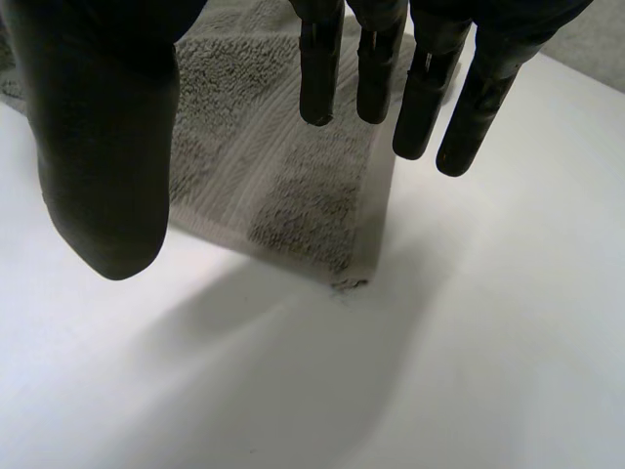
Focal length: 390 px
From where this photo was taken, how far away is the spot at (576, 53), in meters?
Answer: 0.559 meters.
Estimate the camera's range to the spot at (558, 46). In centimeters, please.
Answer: 56.9 centimeters.
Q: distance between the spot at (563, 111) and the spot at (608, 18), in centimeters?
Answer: 20.1 centimeters.
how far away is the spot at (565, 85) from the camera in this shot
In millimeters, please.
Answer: 504 millimeters.
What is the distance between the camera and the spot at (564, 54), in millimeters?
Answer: 568 millimeters.
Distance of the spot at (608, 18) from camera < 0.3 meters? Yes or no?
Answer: No.
